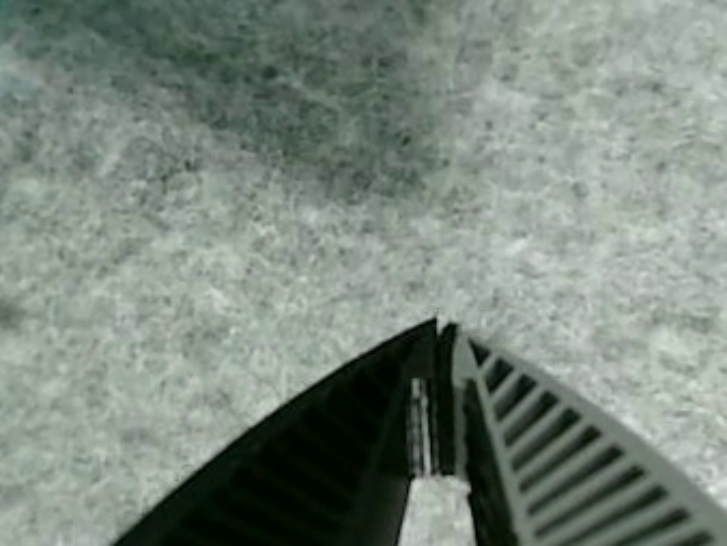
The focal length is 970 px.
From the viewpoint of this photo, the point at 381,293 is 14.3 centimeters away.
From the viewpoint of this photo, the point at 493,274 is 14.0 centimeters away.
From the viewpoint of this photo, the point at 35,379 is 15.3 centimeters away.
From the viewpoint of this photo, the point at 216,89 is 13.4 centimeters away.
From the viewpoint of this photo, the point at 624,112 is 12.9 centimeters away.
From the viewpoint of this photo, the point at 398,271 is 14.1 centimeters away.
